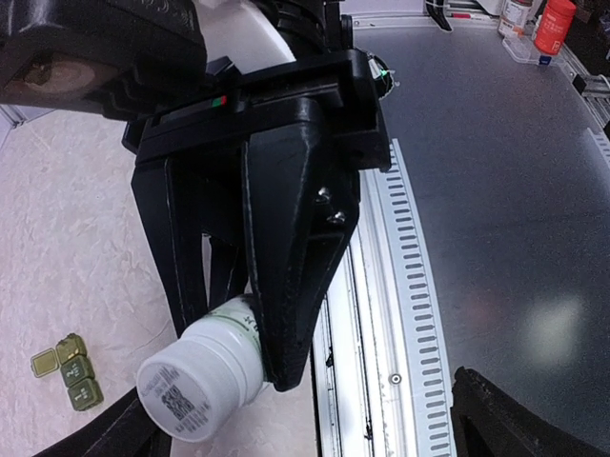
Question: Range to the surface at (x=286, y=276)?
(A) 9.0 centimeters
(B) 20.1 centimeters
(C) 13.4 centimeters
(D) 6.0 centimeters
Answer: A

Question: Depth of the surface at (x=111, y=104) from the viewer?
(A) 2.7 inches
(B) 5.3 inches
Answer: A

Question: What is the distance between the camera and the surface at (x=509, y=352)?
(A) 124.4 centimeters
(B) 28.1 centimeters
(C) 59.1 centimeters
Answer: B

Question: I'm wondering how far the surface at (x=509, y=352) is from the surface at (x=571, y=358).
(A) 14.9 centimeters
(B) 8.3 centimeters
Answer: B

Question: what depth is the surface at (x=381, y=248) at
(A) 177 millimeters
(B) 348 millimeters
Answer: B

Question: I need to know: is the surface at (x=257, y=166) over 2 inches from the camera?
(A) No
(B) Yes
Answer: B

